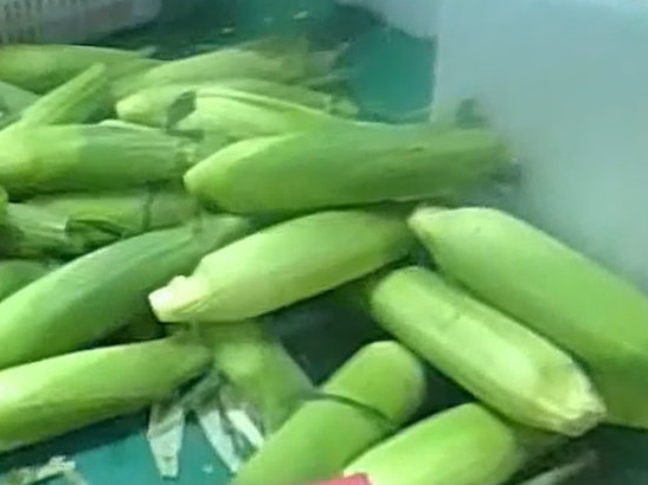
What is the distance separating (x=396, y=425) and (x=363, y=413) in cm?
2.9

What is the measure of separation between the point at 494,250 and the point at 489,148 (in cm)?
6.9

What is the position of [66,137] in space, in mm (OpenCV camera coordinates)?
(-223, -90, 781)

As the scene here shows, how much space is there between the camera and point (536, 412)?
64.3 cm

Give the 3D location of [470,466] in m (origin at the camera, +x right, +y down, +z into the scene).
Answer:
(0.083, 0.138, 0.642)

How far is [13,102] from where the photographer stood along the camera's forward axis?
92.3 centimetres

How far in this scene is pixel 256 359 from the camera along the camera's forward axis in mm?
695

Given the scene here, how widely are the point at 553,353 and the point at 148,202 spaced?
322 mm

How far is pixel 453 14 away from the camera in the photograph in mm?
663

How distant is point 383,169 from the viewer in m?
0.687

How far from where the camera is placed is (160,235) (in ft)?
2.414

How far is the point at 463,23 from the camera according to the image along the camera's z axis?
2.187 feet

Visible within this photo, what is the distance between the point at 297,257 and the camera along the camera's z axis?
685mm

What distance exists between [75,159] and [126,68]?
0.234 meters

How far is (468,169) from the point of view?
2.264ft

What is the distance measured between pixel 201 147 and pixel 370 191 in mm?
154

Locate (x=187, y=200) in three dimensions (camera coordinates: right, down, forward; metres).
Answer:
(-0.114, -0.035, 0.764)
